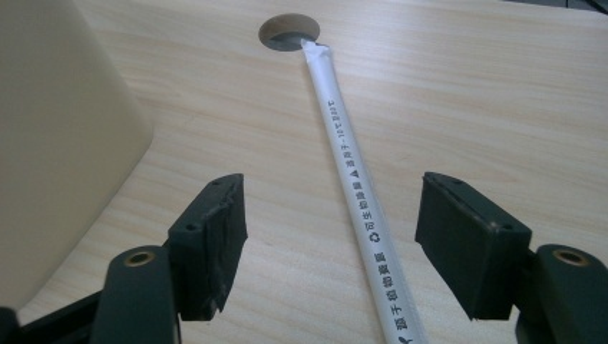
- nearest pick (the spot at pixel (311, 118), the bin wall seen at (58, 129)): The bin wall seen at (58, 129)
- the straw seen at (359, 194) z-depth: 164 mm
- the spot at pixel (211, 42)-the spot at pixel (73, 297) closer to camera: The spot at pixel (73, 297)
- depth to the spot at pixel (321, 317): 145 mm
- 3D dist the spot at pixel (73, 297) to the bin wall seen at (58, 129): 83 mm
